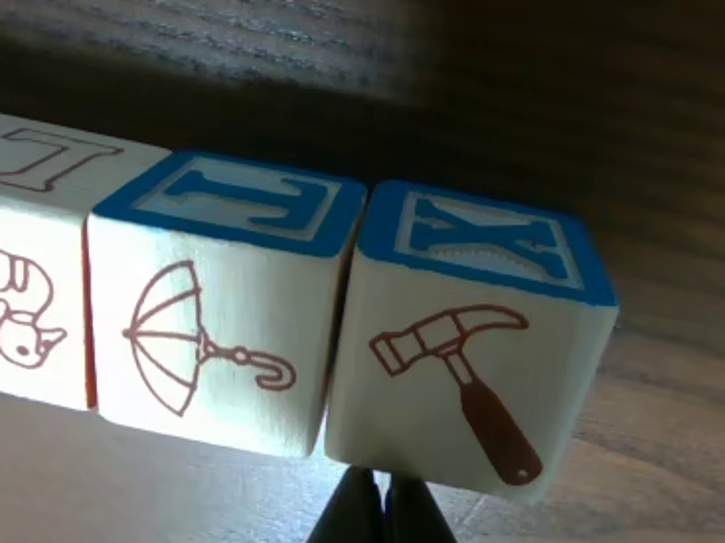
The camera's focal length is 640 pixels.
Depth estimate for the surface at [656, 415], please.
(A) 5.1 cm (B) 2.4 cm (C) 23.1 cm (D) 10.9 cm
(D) 10.9 cm
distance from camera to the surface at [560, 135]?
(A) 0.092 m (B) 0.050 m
(A) 0.092 m
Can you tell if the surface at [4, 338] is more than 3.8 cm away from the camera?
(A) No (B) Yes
(B) Yes
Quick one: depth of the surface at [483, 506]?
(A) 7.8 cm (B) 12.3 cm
(B) 12.3 cm
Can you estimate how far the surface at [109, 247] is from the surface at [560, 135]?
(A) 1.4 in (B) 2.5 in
(B) 2.5 in
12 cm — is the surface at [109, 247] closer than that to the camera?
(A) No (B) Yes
(B) Yes
